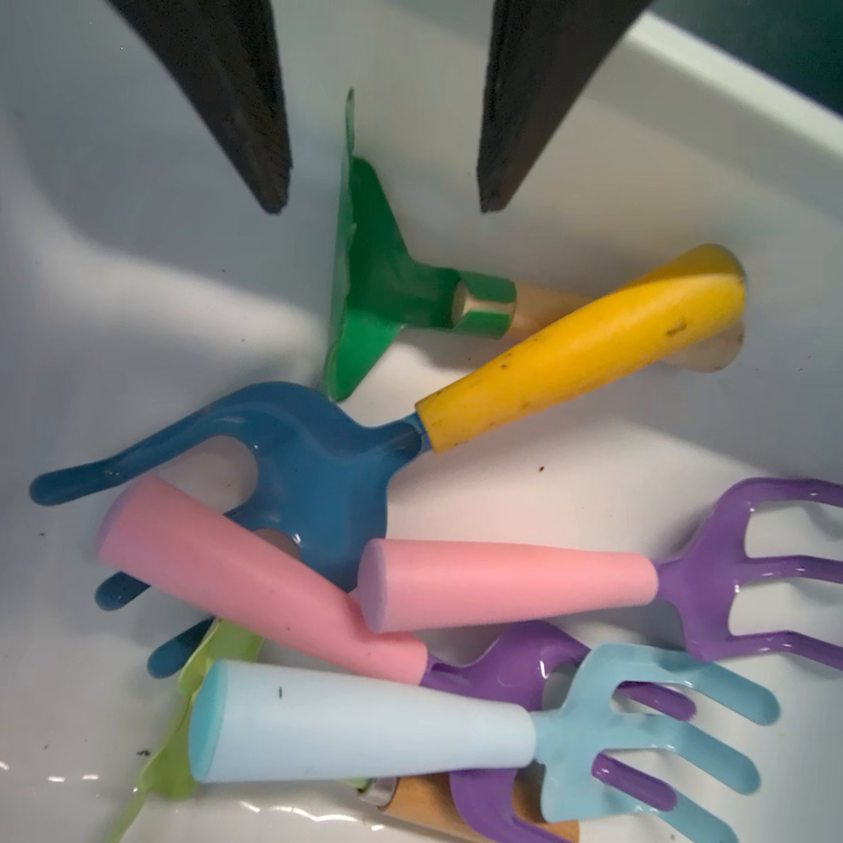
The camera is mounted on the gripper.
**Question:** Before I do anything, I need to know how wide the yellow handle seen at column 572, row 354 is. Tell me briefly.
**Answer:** 21 millimetres or so.

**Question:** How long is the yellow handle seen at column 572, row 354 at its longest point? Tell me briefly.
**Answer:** around 94 millimetres

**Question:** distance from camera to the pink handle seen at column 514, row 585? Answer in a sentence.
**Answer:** It's roughly 138 millimetres from the lens.

